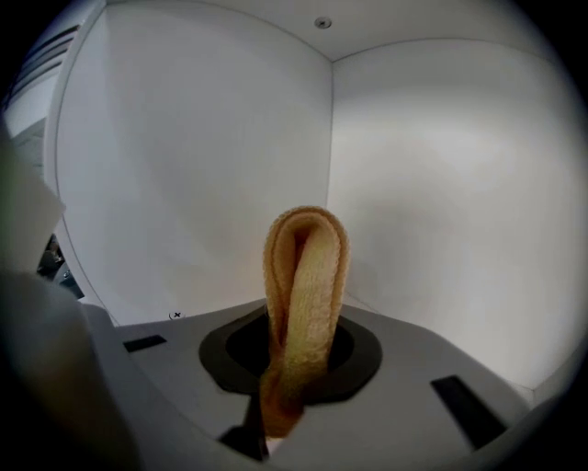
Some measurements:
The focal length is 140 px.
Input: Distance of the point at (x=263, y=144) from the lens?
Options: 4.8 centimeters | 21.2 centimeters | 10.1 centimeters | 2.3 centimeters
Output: 10.1 centimeters
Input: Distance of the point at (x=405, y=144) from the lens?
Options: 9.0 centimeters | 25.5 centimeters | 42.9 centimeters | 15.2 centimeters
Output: 9.0 centimeters
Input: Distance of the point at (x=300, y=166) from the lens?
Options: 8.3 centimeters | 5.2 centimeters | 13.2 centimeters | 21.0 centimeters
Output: 13.2 centimeters
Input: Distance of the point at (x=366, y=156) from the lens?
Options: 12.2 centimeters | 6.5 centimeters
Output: 12.2 centimeters
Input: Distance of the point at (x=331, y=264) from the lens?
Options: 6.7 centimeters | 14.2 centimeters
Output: 6.7 centimeters
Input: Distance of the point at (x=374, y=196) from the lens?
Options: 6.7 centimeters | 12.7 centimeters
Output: 12.7 centimeters
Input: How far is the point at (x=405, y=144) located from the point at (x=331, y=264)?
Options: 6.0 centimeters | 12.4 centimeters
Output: 12.4 centimeters
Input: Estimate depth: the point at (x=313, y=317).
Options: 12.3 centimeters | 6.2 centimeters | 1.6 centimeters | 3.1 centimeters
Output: 6.2 centimeters
